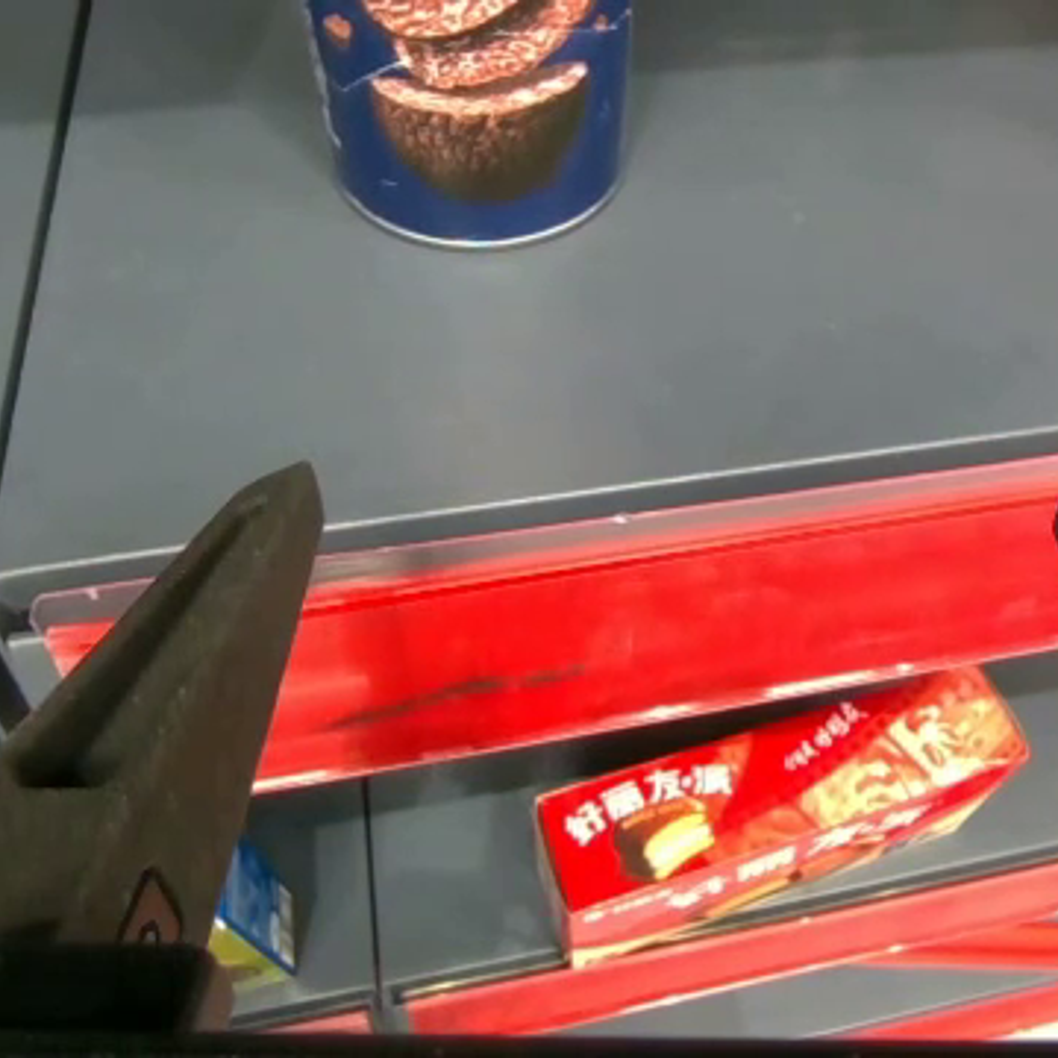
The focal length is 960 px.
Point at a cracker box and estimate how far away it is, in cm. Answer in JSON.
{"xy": [695, 833], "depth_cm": 43.0}
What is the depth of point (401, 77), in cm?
17.7
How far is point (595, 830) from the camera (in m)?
0.43
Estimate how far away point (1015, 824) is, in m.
0.54
